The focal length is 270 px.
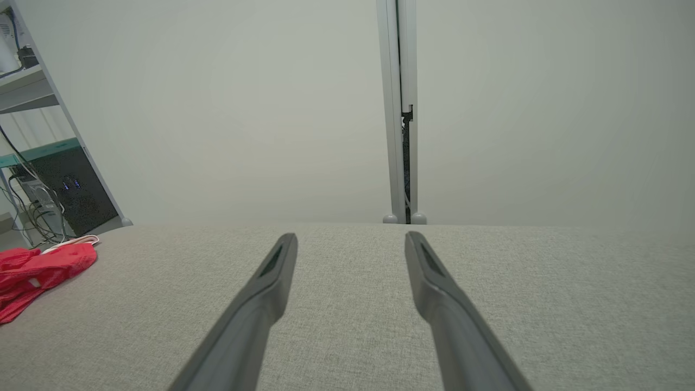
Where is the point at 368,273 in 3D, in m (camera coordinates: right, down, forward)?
(0.024, 0.086, 0.288)

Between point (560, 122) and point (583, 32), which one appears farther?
point (560, 122)

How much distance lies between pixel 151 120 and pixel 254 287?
34.07 inches

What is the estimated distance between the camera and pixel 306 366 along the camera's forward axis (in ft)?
0.651

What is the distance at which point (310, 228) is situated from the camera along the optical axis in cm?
41.8

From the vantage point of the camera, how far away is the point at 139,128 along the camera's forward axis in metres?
0.756

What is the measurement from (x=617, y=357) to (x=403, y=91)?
1.694ft

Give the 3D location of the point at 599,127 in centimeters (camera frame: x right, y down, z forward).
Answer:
(47.8, -12.6, 49.1)

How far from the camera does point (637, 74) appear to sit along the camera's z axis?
438mm

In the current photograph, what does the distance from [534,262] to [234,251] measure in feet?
1.203

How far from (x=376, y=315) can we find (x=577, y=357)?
0.147m

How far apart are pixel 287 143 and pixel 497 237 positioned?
1.666ft

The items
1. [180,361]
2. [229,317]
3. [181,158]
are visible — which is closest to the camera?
[229,317]

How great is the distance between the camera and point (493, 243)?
0.322m

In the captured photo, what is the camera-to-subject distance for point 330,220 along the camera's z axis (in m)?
0.738

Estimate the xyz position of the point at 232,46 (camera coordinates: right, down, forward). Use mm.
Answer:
(-258, -334, 599)

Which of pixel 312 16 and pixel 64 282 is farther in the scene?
pixel 312 16

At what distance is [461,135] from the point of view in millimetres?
571

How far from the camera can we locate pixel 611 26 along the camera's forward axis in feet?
1.382

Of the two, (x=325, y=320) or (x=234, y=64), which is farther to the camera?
(x=234, y=64)

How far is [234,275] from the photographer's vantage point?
1.036 ft

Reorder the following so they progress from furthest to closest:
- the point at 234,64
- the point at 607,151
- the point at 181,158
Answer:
1. the point at 181,158
2. the point at 234,64
3. the point at 607,151

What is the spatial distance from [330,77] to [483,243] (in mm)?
450
